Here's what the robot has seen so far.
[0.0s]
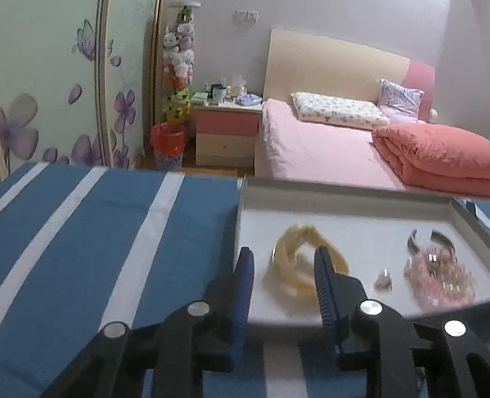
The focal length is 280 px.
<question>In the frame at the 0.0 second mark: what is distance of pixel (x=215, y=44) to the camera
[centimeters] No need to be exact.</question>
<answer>Roughly 190 cm.</answer>
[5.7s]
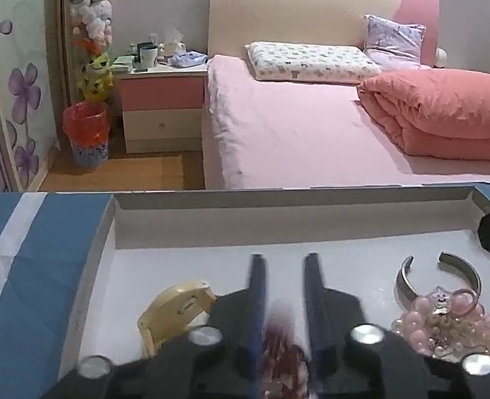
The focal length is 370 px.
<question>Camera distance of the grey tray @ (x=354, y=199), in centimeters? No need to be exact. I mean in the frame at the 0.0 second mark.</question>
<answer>Roughly 35 cm.</answer>
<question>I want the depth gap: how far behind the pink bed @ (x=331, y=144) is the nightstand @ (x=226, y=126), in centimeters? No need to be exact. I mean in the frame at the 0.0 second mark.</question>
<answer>Roughly 47 cm.</answer>
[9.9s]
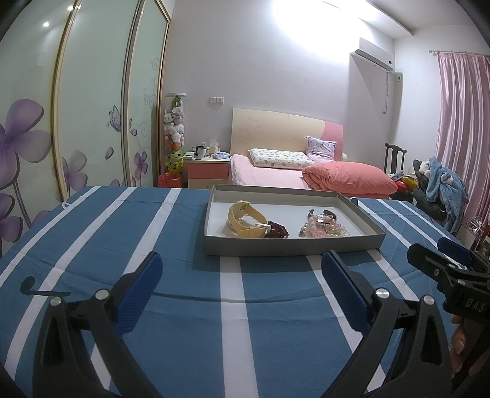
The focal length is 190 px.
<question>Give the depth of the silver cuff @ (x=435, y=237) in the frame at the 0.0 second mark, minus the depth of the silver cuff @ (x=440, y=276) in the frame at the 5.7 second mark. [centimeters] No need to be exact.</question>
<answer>6 cm.</answer>
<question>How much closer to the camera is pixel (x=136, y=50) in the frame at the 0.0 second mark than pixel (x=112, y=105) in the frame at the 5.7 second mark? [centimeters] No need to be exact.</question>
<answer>30 cm.</answer>
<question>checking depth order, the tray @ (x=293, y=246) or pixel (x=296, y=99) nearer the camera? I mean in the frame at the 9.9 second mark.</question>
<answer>The tray @ (x=293, y=246).</answer>
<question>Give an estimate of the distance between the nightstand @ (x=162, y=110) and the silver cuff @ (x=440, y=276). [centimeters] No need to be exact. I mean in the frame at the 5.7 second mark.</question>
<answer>Roughly 174 cm.</answer>
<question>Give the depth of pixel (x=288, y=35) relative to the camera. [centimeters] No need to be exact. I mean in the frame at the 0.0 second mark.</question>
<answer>Roughly 182 cm.</answer>
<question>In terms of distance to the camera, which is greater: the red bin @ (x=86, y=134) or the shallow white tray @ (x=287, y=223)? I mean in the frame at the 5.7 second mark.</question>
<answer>The red bin.</answer>
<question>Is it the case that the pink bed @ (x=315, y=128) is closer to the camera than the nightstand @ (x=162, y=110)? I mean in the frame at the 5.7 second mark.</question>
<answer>Yes.</answer>
